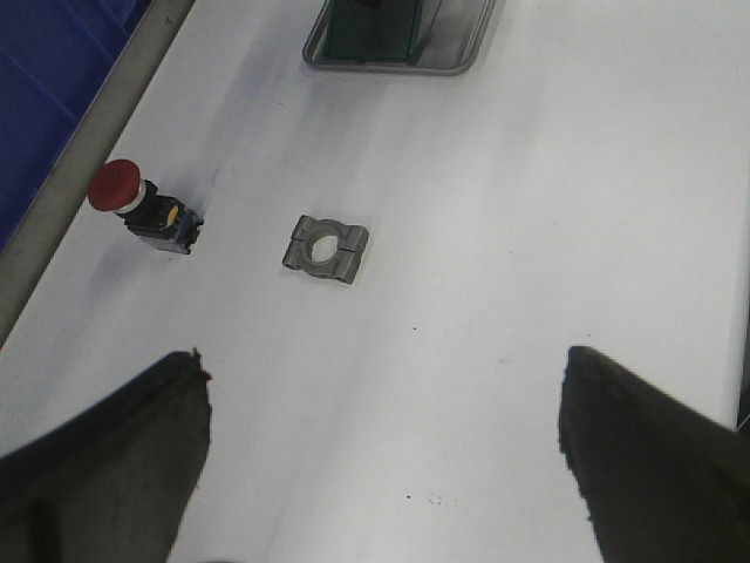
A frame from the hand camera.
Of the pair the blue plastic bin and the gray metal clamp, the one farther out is the blue plastic bin.
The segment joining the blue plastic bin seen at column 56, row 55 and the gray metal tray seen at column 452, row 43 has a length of 11.3 in.
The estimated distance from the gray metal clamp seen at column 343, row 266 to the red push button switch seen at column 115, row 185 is 5.8 in.
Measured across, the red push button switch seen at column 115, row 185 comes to 1.3 in.
